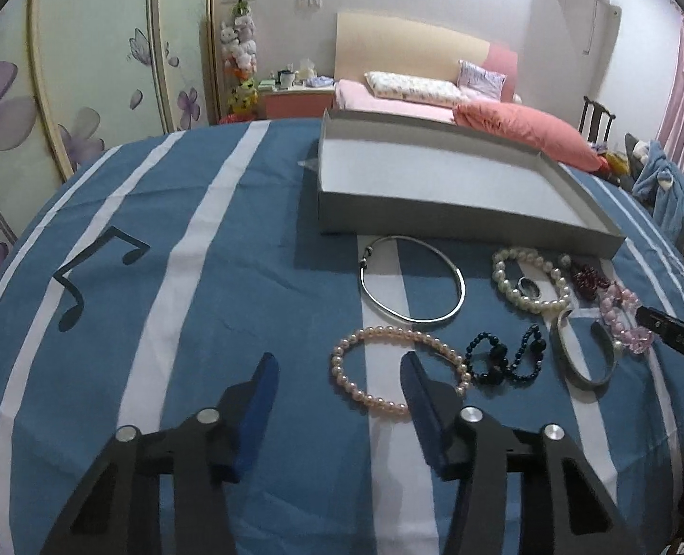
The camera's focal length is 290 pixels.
the surface at <423, 58> depth from viewpoint (cm) = 164.6
distance from the surface at <235, 61> to the surface at <471, 341> (cm) = 213.2
the surface at <235, 61> distance to camera (cm) = 146.6
